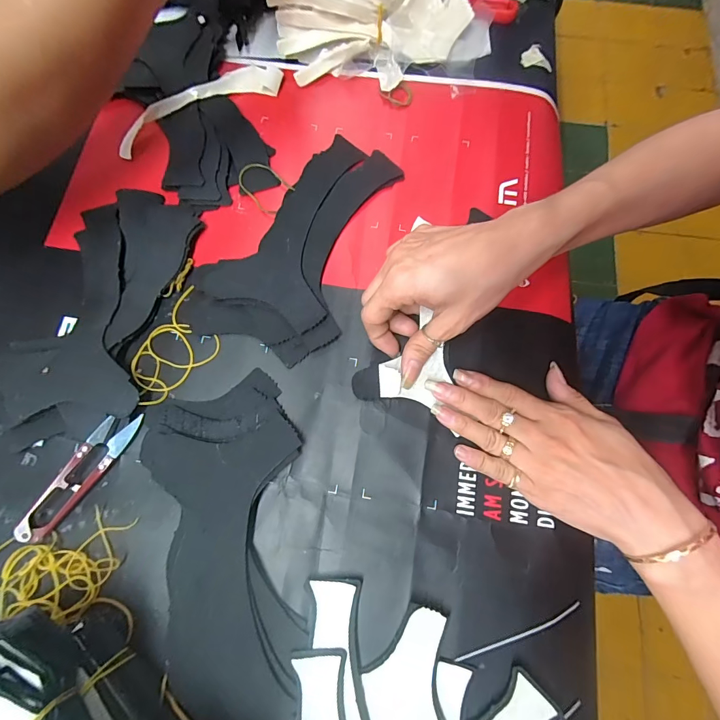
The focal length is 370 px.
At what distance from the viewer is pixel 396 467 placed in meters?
0.27

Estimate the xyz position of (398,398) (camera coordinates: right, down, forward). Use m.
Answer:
(0.029, 0.029, 0.282)

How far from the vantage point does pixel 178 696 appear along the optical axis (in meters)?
0.23

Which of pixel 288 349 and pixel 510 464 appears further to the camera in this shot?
pixel 288 349

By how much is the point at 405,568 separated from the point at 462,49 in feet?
1.51

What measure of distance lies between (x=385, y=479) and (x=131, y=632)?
7.56 inches

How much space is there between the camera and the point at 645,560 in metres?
0.22

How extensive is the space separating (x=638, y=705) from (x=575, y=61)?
192.6 cm

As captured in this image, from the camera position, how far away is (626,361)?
1.221 ft

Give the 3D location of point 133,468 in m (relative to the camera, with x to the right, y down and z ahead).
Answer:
(-0.163, 0.078, 0.269)

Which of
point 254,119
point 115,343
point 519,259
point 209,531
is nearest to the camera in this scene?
point 519,259

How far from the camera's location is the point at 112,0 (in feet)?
0.81

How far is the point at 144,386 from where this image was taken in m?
0.28

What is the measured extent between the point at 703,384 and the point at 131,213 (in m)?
0.50

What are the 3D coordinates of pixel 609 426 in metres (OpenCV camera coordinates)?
(0.170, 0.045, 0.254)

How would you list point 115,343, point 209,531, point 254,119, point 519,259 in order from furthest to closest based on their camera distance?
point 254,119, point 115,343, point 209,531, point 519,259

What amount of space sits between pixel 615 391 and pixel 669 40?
1.76 meters

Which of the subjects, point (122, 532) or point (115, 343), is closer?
point (122, 532)

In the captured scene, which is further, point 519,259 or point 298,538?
point 298,538

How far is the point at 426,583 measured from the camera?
251mm

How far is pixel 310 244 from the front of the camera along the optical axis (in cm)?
31.0

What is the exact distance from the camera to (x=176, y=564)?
250 mm

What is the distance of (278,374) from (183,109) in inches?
10.41
